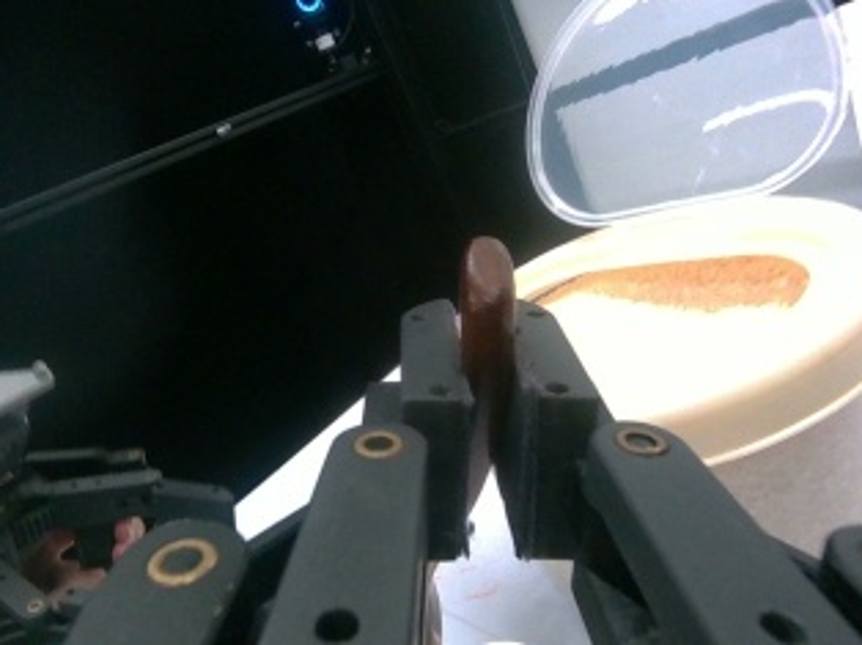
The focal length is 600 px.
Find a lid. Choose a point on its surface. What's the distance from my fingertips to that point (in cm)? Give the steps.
Where the fingertips would meet: at (466, 349), depth ≈ 11.2 cm
Lid: at (693, 94), depth ≈ 29.2 cm
Ahead = object depth − fingertip depth = 29.2 − 11.2 = 18.0 cm
Right of the fingertips ≈ 12.6 cm
Down from the fingertips ≈ -11.5 cm
Distance = √(ahead² + right² + down²) = √(18.0² + 12.6² + (-11.5)²) = 24.8 cm
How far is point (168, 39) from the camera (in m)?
1.178
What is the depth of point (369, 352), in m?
1.492
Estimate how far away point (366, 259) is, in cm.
148.8
